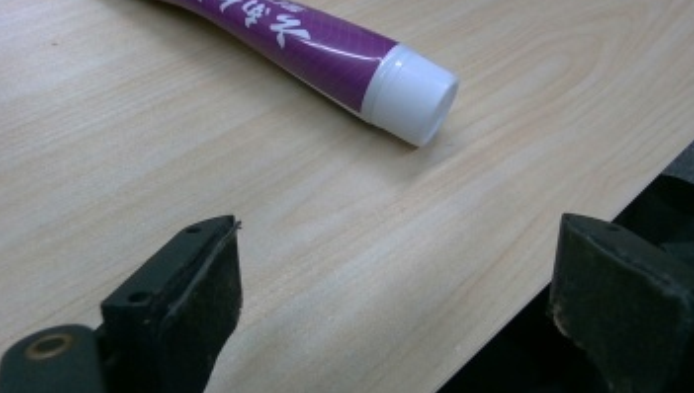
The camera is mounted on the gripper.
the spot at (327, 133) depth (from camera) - 16 cm.
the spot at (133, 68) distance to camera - 17 cm.
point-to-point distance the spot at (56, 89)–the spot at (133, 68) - 3 cm.
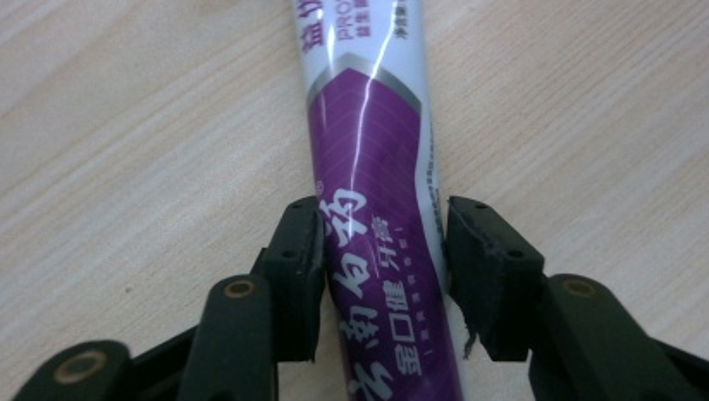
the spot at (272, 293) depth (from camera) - 7 cm.
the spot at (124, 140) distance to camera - 11 cm.
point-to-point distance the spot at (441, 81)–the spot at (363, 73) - 4 cm.
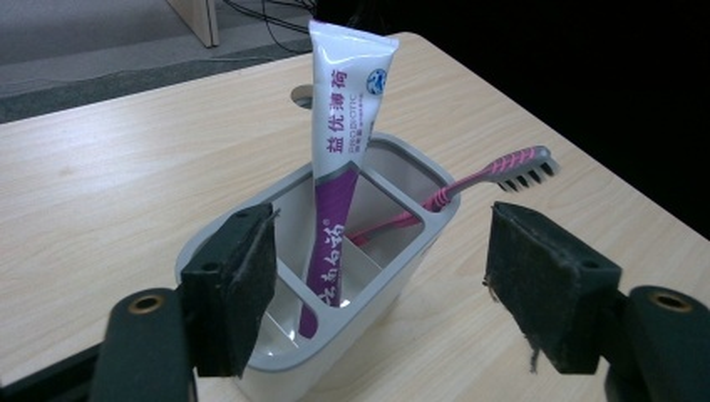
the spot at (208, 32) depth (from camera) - 148 cm.
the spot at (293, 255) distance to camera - 23 cm.
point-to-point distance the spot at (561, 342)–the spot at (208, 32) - 171 cm.
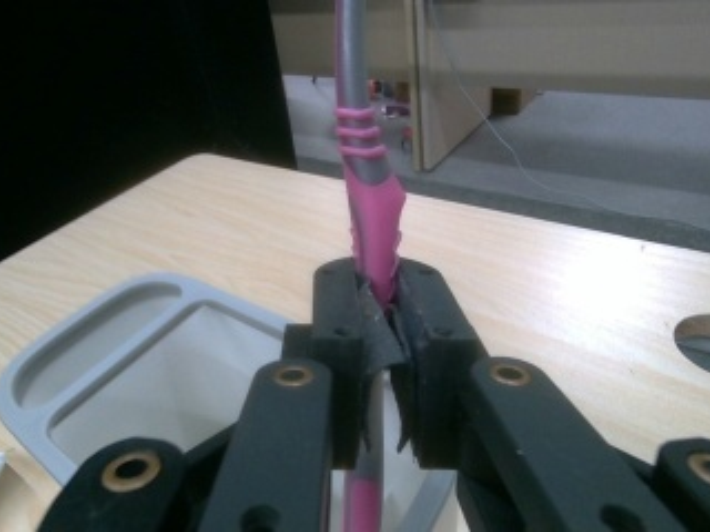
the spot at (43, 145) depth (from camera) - 79 cm.
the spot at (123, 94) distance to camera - 90 cm.
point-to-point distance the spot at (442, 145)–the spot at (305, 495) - 179 cm.
